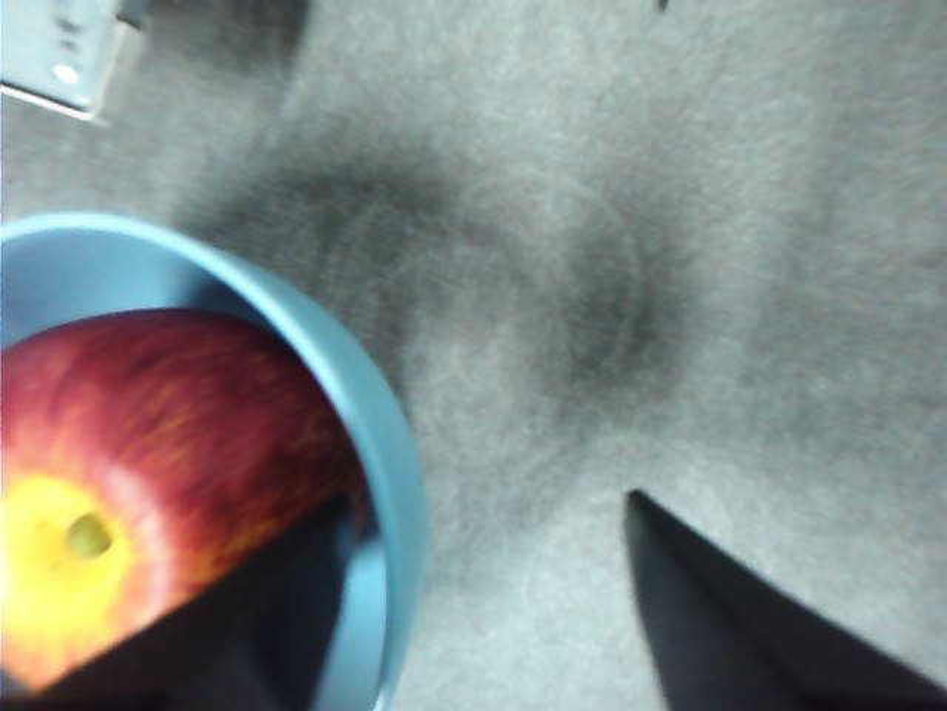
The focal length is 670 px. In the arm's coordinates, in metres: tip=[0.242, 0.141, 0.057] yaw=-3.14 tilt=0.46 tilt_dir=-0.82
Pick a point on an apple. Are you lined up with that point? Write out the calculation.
Apple: at (172, 436)
Spot straight below the gripper: (533, 476)
Error right in the picture ≈ -0.041 m
Error up in the picture ≈ 0.017 m
Picture right, in the arm's axes = (cos(yaw), sin(yaw)) = (cos(-3.14), sin(-3.14)) = (-1.000, -0.002)
Picture up, in the arm's axes = (-sin(yaw), cos(yaw)) = (0.002, -1.000)
Move = error right · picture right + error up · picture up = -0.041 · (-1.000, -0.002) + 0.017 · (0.002, -1.000) = (0.041, -0.017) m
Goal = tip + move = (0.242, 0.141) + (0.041, -0.017) = (0.283, 0.124) m
Distance to move = √(0.041² + (-0.017)²) = 0.044 m
Lined up (within 0.02 m)? 0.044 ≥ 0.02, so no
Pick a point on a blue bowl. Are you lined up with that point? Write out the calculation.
Blue bowl: at (74, 265)
Spot straight below the gripper: (533, 476)
Error right in the picture ≈ -0.079 m
Error up in the picture ≈ 0.044 m
Picture right, in the arm's axes = (cos(yaw), sin(yaw)) = (cos(-3.14), sin(-3.14)) = (-1.000, -0.002)
Picture up, in the arm's axes = (-sin(yaw), cos(yaw)) = (0.002, -1.000)
Move = error right · picture right + error up · picture up = -0.079 · (-1.000, -0.002) + 0.044 · (0.002, -1.000) = (0.079, -0.044) m
Goal = tip + move = (0.242, 0.141) + (0.079, -0.044) = (0.321, 0.097) m
Distance to move = √(0.079² + (-0.044)²) = 0.090 m
Lined up (within 0.02 m)? 0.090 ≥ 0.02, so no
